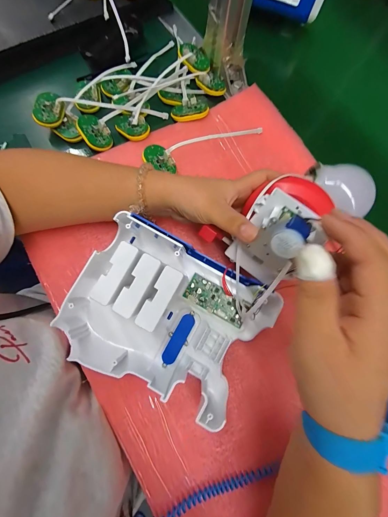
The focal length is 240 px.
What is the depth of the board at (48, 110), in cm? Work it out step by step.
Opposite edges: (48, 91), (48, 128)
Actual span ~ 5.0 cm
Span in pixels = 128 - 91 = 37 px
Depth = focal length * actual span / span in pixels = 240 * 5.0 / 37 = 32.4 cm
